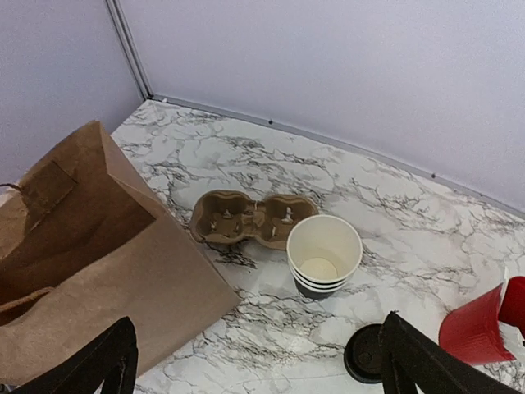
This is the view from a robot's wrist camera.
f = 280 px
Input: Which half of the photo could you skip when looking for the part of the brown paper bag at pixel (88, 279), right or left?
Output: Right.
Input: Would a leftward sideways sweep of the gripper, in the camera's view, be the direction that could clip the red cup at pixel (469, 332)?
Output: No.
